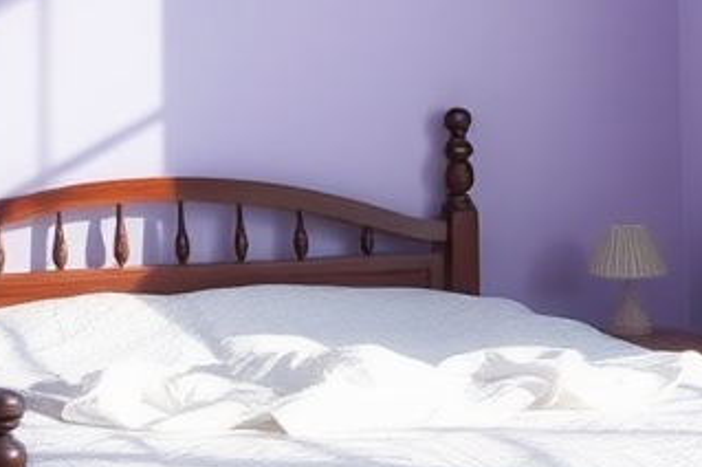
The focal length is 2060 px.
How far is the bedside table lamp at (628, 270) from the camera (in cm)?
429.3
